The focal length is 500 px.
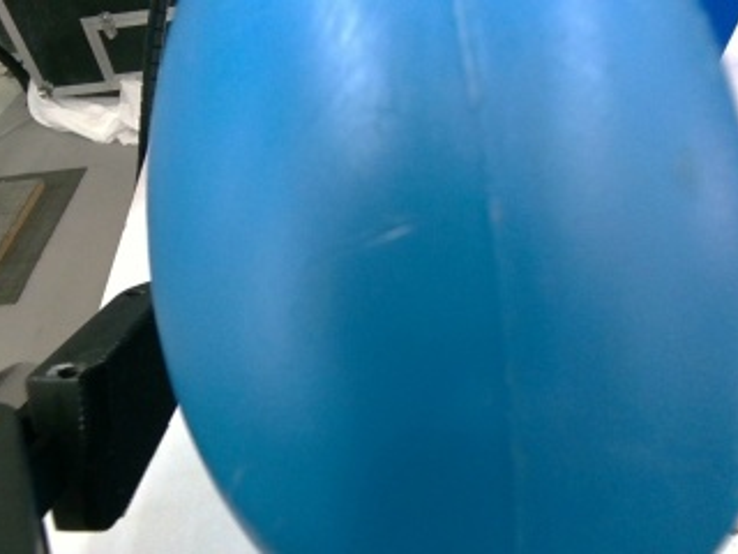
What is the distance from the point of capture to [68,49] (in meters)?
1.674

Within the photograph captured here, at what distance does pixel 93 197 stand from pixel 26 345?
22.10 inches

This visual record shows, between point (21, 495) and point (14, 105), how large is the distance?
2.491 meters

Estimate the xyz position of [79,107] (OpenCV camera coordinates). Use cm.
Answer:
(-103.3, -60.7, 170.0)

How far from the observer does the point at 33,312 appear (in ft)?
3.742

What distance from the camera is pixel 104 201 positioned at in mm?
1439

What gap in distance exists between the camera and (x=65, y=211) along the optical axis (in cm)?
141.9

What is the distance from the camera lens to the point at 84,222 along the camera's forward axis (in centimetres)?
137.3

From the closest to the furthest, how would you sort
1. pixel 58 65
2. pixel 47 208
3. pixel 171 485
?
pixel 171 485 < pixel 47 208 < pixel 58 65

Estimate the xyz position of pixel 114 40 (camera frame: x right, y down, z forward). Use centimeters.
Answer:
(-88.5, -82.3, 166.2)

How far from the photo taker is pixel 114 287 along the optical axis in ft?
0.847

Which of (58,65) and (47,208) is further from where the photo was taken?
(58,65)

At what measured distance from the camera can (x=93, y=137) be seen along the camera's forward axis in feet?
5.543

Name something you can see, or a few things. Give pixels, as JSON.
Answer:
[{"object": "rounded blue wall", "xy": [462, 278]}]

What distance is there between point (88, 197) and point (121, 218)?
0.184 meters

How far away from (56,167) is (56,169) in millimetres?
13

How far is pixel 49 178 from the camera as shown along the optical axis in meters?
1.541

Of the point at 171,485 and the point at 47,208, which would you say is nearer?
the point at 171,485
